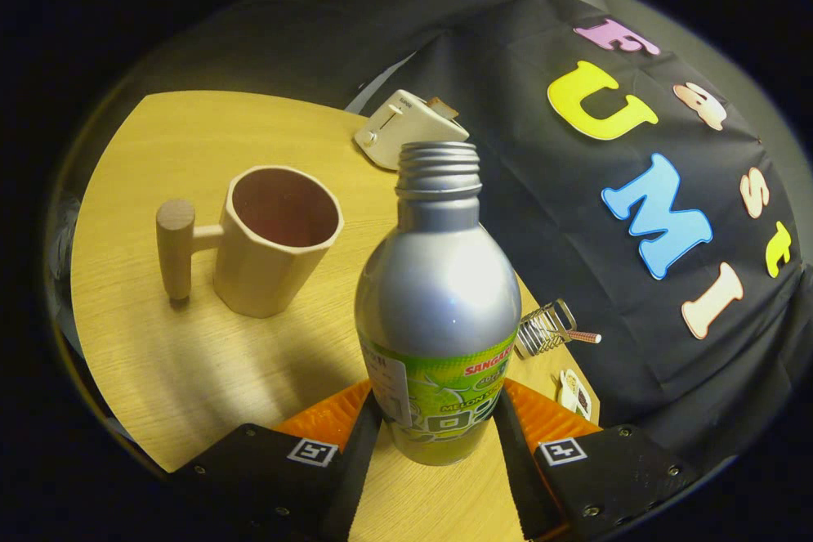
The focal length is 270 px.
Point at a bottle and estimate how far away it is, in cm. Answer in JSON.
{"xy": [439, 299], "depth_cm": 7.7}
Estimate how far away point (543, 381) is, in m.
0.420
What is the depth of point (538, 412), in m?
0.100
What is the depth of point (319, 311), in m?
0.245
